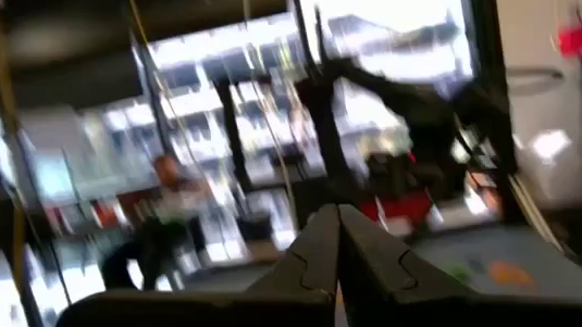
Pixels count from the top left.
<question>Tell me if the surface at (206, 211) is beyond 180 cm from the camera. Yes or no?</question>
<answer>Yes</answer>
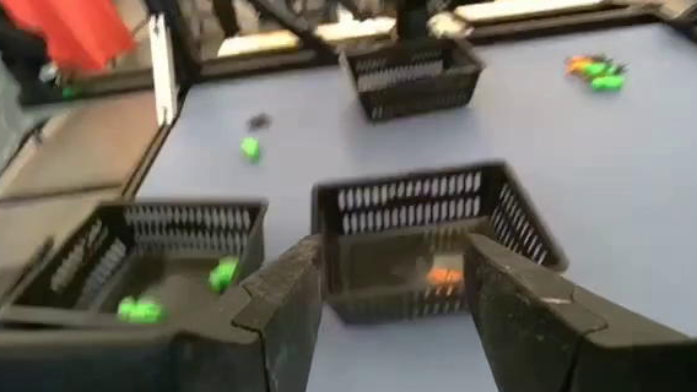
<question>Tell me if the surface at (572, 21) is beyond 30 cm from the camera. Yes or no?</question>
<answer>Yes</answer>
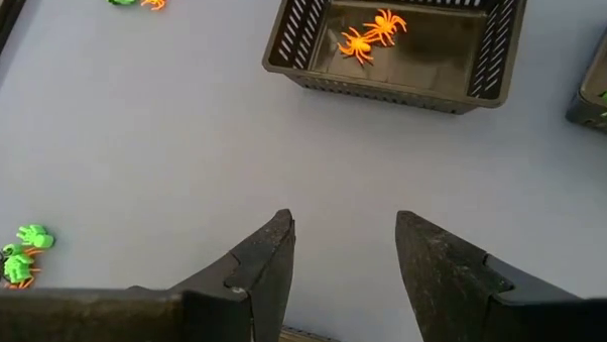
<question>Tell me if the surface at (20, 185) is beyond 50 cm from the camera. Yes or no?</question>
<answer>No</answer>
